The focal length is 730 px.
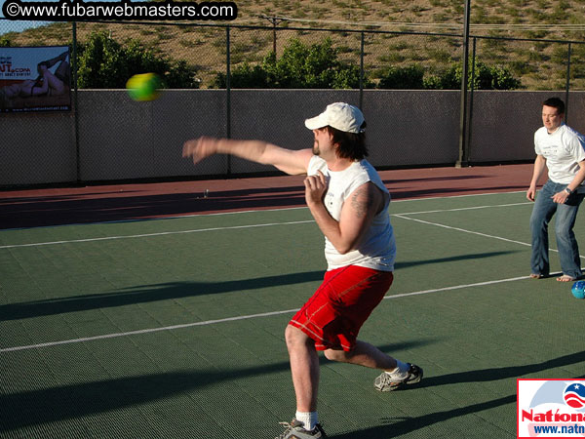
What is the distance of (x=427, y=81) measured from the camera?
31.2 meters

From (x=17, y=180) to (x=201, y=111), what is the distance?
472 cm

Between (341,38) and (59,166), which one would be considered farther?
(341,38)

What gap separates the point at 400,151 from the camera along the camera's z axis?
21.5 m

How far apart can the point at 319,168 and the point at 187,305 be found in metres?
3.29

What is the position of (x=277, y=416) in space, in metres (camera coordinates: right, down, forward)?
(-0.10, 1.26, 4.70)

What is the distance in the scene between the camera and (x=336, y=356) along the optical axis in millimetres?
4523

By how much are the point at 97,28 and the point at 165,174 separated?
32038mm

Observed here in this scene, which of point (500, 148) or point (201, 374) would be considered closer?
point (201, 374)

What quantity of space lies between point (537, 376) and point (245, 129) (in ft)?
47.7

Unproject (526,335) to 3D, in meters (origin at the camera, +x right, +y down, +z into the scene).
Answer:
(2.02, 1.00, 6.31)

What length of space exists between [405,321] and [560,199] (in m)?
2.39

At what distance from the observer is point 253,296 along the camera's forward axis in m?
7.59

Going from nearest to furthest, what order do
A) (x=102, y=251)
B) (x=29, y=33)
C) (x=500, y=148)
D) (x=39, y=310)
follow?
(x=39, y=310), (x=102, y=251), (x=500, y=148), (x=29, y=33)

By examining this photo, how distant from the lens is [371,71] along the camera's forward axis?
4217 centimetres

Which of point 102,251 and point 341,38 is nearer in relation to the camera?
point 102,251

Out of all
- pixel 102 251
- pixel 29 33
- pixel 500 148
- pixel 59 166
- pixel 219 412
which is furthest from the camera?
pixel 29 33

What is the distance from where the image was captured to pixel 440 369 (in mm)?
5528

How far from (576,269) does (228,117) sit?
12.1m

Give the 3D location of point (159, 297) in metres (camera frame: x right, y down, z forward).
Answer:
(-1.36, 0.80, 7.56)

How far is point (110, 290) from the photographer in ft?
25.6

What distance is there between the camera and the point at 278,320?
679cm

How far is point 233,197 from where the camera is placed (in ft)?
50.9
